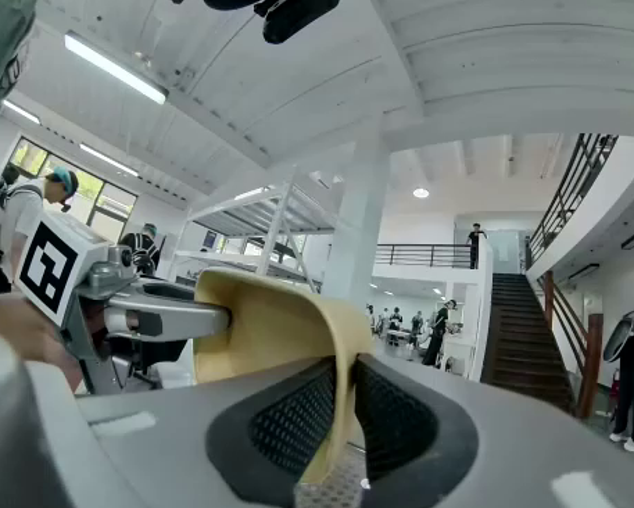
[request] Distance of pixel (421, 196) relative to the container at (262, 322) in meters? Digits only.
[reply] 6.55
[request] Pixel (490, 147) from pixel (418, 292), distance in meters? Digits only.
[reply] 5.07
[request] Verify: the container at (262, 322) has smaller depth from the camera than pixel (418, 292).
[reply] yes
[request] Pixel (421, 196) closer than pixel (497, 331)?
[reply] no
